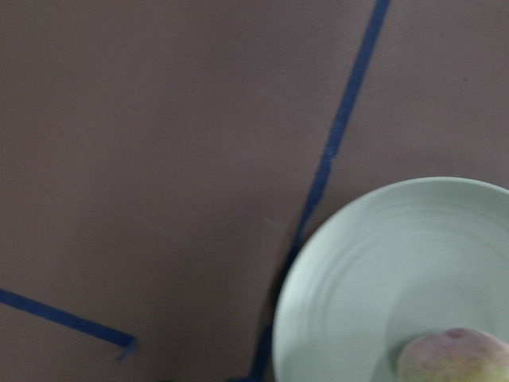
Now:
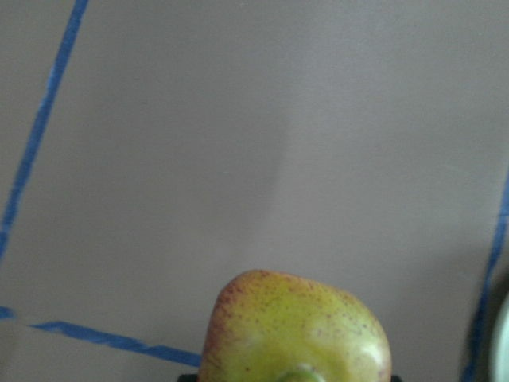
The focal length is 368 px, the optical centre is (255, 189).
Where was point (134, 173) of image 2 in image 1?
out of view
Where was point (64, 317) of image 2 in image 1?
out of view
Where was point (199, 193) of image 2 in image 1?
out of view
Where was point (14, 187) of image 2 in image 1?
out of view
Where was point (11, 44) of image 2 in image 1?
out of view
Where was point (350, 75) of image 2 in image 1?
out of view
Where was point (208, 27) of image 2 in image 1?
out of view
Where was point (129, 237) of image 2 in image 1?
out of view
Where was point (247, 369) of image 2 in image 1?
out of view
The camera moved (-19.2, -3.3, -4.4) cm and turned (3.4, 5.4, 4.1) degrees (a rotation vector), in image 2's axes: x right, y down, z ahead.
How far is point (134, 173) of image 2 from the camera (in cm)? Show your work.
Same point in image 1: out of view, so can't triangulate
Depth by eye ≈ 30.3 cm
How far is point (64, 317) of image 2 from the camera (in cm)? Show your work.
Same point in image 1: out of view, so can't triangulate
Depth by eye ≈ 28.8 cm
